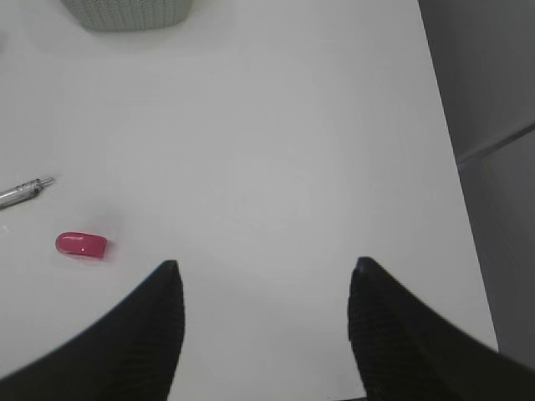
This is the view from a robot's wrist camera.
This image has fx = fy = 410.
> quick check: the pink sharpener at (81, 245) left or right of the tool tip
Pretty sure it's left.
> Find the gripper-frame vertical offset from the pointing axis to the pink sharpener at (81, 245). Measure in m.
Move the gripper 0.119 m down.
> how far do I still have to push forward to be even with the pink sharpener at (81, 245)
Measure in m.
Around 0.205 m to go.
